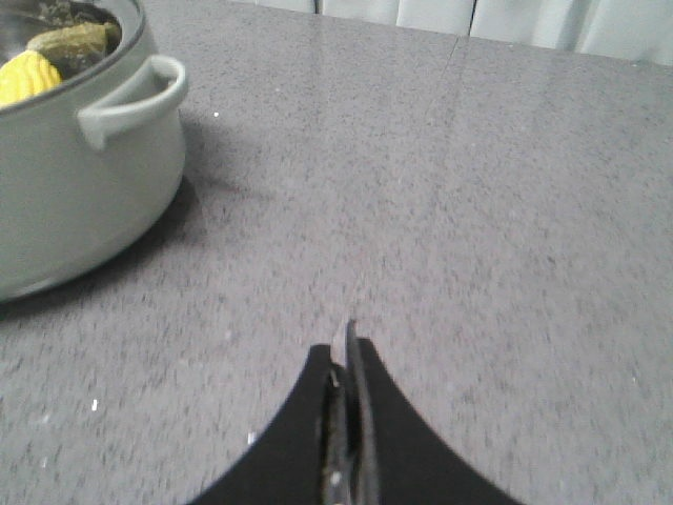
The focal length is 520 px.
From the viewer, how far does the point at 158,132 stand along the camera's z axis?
33.3cm

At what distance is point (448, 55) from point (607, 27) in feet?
0.58

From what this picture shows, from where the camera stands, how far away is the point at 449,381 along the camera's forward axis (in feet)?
0.98

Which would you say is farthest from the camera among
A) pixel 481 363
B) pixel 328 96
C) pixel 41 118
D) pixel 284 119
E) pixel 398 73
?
pixel 398 73

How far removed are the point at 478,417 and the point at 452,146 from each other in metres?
0.26

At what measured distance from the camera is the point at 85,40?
39.4 centimetres

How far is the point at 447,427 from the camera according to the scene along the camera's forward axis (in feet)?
0.91

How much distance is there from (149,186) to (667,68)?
573 millimetres

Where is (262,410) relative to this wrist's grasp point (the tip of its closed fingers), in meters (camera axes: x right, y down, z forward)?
(-0.042, 0.061, 0.167)

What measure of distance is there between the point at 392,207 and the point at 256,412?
19.4 centimetres

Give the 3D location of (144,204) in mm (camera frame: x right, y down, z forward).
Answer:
(-123, -23, 339)

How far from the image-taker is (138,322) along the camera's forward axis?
32.4cm

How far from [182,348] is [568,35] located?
0.56m

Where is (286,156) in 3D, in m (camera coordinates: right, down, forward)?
(-0.041, -0.074, 0.455)

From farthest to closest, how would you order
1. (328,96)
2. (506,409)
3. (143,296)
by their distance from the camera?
(328,96), (143,296), (506,409)

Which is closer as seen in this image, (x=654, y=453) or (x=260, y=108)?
(x=654, y=453)

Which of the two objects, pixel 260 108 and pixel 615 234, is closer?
pixel 615 234

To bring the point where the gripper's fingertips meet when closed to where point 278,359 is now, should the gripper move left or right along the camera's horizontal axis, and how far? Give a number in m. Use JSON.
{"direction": "left", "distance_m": 0.036}

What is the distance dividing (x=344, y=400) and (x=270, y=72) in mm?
521

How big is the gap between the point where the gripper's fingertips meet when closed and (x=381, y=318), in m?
0.22

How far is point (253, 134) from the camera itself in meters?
0.48

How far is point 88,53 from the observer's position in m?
0.40

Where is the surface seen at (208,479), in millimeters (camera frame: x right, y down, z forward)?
(-61, 118, 257)

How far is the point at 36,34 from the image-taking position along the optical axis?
0.40 meters

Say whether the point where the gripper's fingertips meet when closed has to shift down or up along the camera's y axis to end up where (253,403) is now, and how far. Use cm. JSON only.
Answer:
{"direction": "down", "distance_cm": 5.8}

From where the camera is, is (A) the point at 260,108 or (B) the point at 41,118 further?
(A) the point at 260,108

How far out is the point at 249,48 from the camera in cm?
60.5
